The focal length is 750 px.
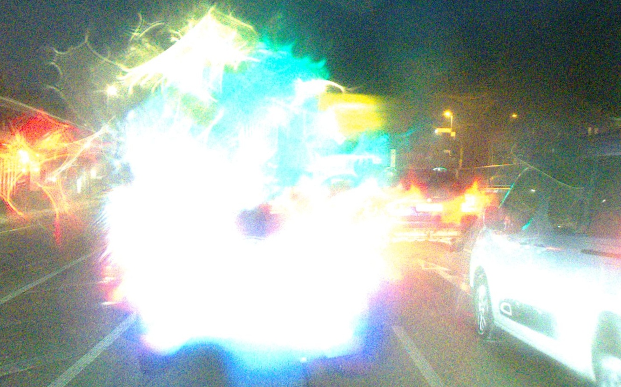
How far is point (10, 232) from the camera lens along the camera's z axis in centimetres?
2028

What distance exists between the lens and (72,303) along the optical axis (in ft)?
29.3

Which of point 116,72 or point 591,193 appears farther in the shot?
point 116,72

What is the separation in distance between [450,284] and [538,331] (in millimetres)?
5229

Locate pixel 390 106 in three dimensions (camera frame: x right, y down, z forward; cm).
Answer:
(515, -536, 4842)

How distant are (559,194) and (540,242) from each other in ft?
1.37

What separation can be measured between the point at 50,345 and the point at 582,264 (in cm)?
465

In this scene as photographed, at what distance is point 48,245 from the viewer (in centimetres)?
1700

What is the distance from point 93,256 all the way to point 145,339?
29.5 ft

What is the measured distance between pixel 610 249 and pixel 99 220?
413 inches

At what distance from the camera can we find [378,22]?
156 feet

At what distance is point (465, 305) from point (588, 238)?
14.7 feet

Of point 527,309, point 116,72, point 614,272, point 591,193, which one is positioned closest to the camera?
point 614,272

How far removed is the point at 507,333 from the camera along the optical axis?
680 centimetres

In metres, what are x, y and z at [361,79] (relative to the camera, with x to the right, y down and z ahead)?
(3.23, -6.99, 48.16)

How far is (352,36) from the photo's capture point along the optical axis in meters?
47.7

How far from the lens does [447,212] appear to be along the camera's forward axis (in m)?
15.2

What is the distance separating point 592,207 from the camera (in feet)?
16.1

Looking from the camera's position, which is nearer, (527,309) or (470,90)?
(527,309)

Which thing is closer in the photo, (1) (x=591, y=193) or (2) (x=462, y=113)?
(1) (x=591, y=193)

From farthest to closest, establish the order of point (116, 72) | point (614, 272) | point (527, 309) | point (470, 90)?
point (470, 90), point (116, 72), point (527, 309), point (614, 272)

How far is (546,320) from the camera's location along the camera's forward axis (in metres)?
5.68

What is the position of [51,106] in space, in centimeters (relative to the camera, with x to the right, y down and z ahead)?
(-2078, -666, 5986)
